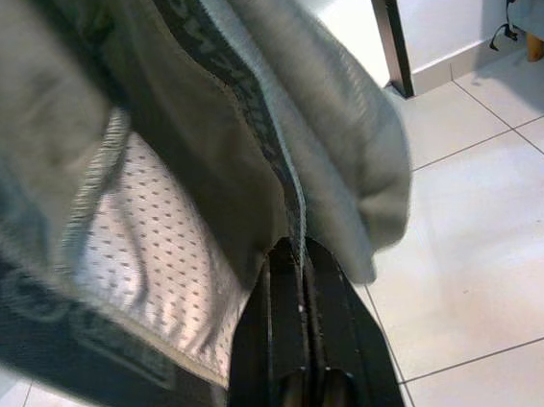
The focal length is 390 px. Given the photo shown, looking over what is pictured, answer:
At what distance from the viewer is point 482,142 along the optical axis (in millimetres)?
1008

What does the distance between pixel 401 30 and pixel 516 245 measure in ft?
2.192

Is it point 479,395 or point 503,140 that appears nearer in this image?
point 479,395

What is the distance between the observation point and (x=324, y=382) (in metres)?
0.066

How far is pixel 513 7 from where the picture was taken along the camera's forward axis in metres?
0.956

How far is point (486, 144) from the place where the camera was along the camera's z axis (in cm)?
99.8

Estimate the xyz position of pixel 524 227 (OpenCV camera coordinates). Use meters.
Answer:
(0.533, 0.049, 0.830)

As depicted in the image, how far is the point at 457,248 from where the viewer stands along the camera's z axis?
34.07 inches

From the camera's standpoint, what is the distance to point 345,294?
8.1 cm

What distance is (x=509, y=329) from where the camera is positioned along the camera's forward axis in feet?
2.394

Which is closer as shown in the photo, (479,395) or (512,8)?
(479,395)

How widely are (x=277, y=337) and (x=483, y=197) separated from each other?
97.2 cm

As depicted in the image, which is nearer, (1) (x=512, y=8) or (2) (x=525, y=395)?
(2) (x=525, y=395)

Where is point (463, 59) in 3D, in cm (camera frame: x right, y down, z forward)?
(58.0, -43.5, 117.6)

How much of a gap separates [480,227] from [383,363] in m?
0.914

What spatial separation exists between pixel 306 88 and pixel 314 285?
0.163 feet

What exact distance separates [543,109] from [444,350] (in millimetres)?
675

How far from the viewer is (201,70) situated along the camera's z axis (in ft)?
0.335

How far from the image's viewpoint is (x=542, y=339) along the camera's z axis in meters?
0.699

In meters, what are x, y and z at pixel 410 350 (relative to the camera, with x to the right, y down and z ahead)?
(0.273, 0.290, 0.774)
